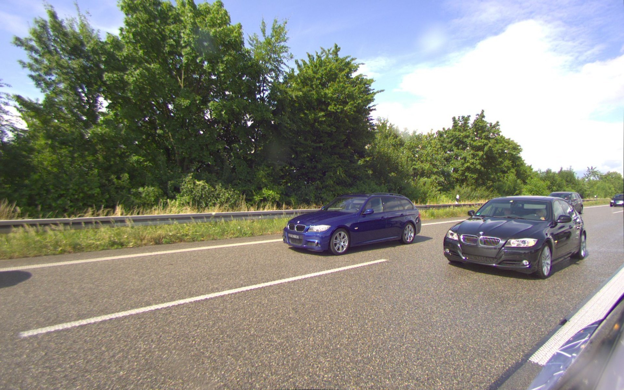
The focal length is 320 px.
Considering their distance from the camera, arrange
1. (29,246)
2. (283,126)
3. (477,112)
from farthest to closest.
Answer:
1. (477,112)
2. (283,126)
3. (29,246)

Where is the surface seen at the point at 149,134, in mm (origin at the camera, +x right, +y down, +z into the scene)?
(-8445, -2902, 17228)

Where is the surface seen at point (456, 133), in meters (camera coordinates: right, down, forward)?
(14.51, -5.49, 31.58)

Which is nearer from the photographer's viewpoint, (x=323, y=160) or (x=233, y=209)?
(x=233, y=209)

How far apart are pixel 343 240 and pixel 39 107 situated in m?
12.9

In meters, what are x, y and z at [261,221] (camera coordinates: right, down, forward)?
(-1.69, 1.06, 11.66)

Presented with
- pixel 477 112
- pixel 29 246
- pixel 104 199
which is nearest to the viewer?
pixel 29 246

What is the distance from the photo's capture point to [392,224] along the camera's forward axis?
8735 millimetres

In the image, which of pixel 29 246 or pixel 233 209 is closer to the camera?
pixel 29 246

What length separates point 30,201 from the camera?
10.6 metres

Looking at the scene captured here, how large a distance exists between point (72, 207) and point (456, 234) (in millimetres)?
11246

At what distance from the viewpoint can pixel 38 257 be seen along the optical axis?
712cm

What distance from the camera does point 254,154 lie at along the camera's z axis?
632 inches

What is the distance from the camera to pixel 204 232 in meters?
10.1

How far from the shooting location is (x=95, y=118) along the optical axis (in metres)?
12.5

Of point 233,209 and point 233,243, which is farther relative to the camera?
point 233,209

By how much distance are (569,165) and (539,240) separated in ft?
205

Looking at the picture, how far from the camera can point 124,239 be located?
28.1 ft

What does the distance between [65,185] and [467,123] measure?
3405cm

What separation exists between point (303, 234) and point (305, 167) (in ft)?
34.6

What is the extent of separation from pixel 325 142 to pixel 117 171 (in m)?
10.0

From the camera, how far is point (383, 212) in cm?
855

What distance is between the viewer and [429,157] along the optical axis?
2870 cm
